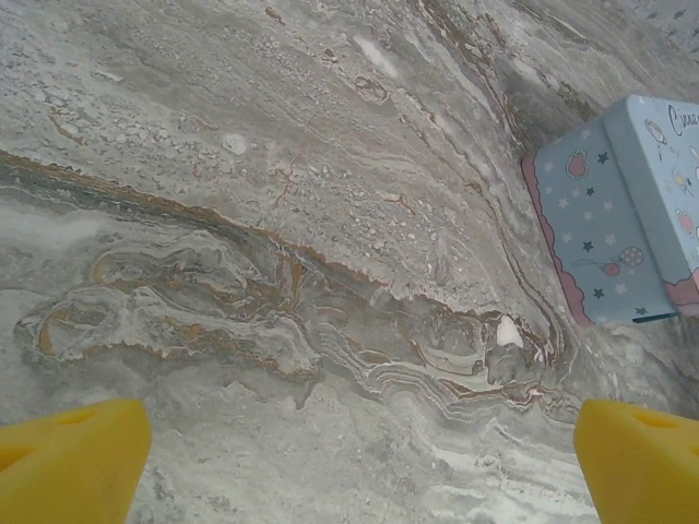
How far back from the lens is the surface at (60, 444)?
7.0 centimeters.
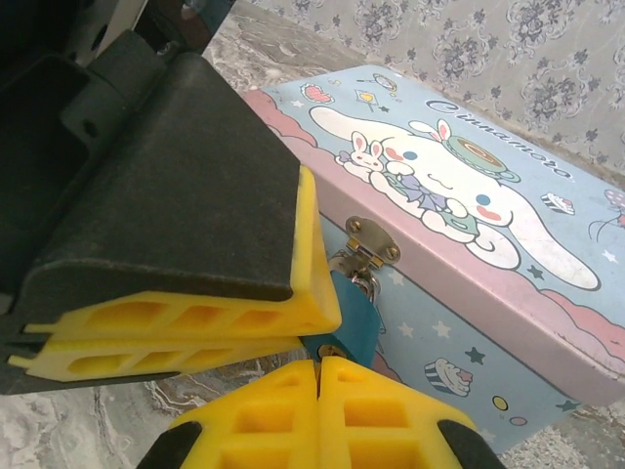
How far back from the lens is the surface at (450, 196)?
14.4 centimeters.
